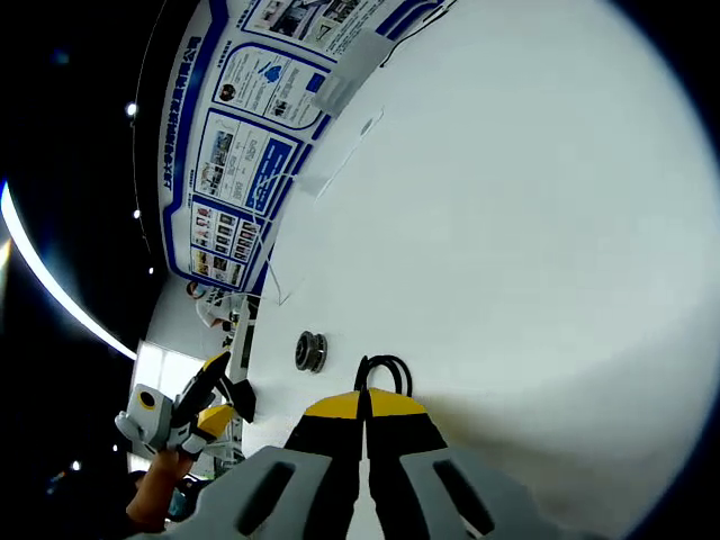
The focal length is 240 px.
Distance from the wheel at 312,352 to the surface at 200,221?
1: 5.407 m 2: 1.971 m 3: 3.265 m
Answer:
3
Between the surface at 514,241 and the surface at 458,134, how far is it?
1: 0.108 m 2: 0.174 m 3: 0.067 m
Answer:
1
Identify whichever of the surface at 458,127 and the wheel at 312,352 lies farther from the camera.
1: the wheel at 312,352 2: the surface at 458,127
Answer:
1
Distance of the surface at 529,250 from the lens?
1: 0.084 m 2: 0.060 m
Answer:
1
